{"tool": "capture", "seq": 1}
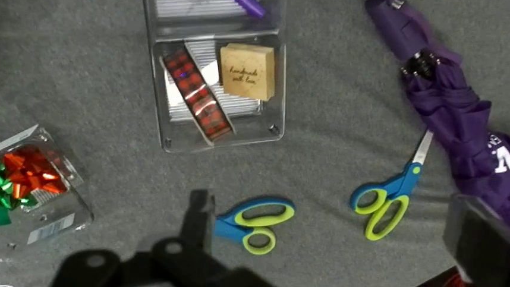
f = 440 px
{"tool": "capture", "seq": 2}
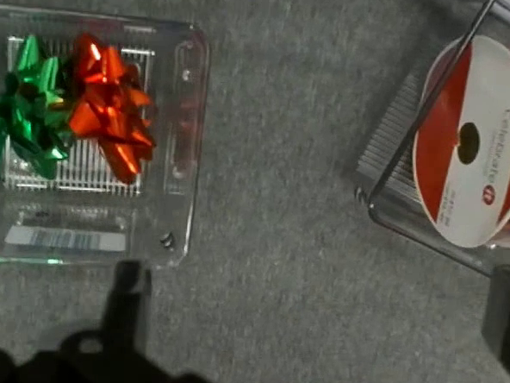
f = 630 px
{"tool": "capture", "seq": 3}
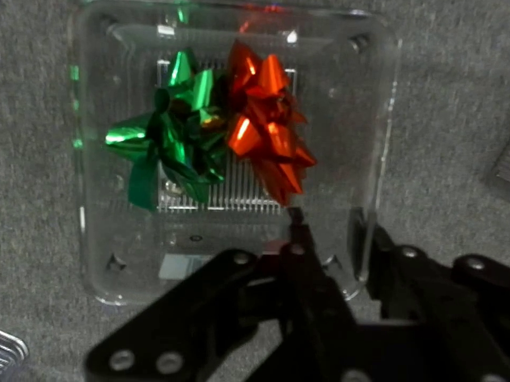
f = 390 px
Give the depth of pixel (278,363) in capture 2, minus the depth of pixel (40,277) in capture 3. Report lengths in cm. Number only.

16.9

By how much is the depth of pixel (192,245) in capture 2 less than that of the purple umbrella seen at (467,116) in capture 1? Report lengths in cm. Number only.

15.4

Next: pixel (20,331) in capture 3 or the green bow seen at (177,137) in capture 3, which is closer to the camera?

green bow seen at (177,137) in capture 3

